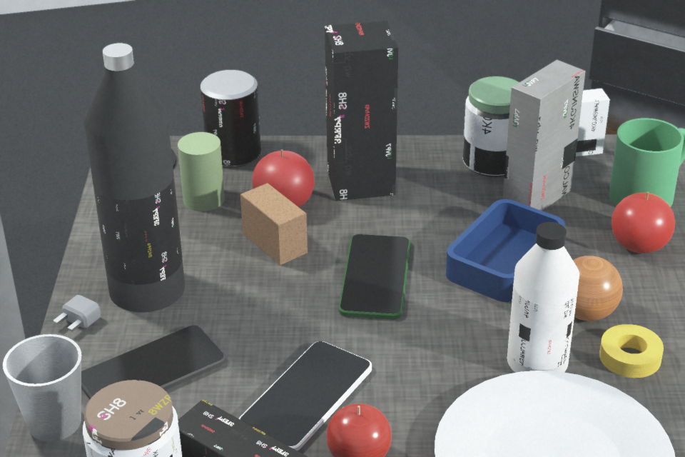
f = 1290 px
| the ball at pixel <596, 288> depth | 5 ft |
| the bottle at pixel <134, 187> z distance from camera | 4 ft |
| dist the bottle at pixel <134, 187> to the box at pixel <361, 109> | 1 ft |
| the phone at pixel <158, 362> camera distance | 5 ft |
